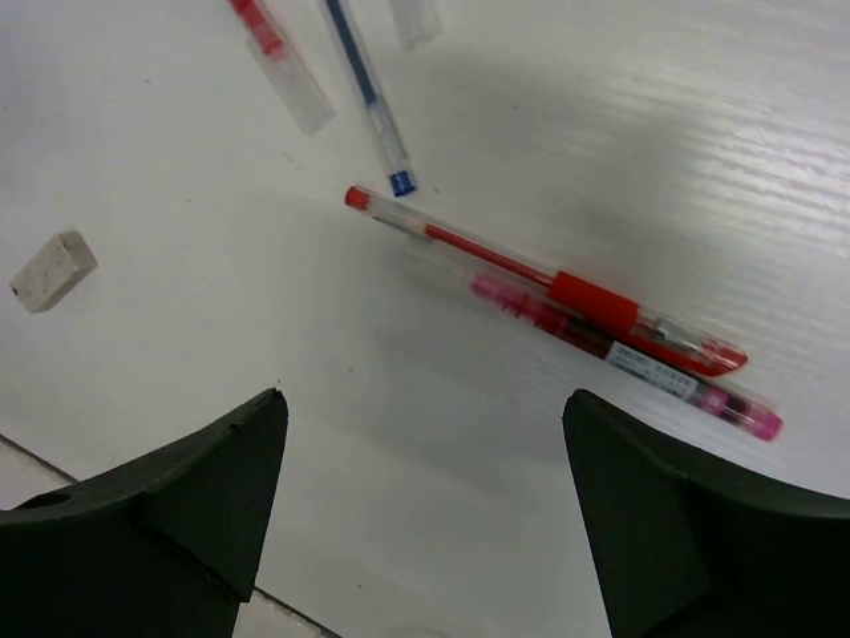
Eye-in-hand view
If something is placed just left of the beige eraser in the picture, is it on the side of the beige eraser that faces the red pen at (685, 348)? no
If this photo were mirrored horizontally, which would appear on the right, the beige eraser or the blue pen at (391, 149)? the beige eraser
If paper is unrolled rightward across the image from beyond both, which of the blue pen at (391, 149) or the red pen at (685, 348) vanishes under it first? the blue pen
